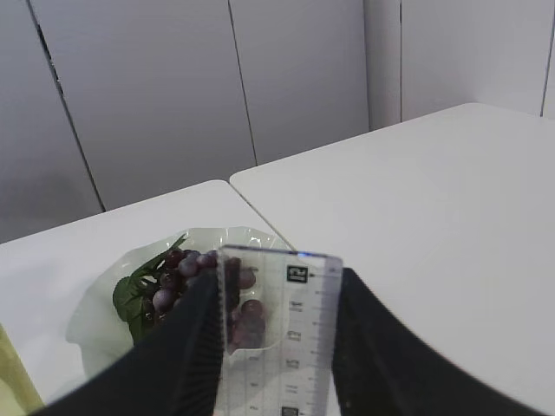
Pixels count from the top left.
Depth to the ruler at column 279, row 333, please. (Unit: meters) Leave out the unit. 0.113
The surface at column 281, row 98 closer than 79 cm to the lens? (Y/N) N
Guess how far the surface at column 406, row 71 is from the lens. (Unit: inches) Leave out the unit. 45.8
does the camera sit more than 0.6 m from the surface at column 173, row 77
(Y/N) Y
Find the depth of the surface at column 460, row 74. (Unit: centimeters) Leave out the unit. 100.6
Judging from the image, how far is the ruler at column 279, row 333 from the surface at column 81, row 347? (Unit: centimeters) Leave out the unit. 30.5
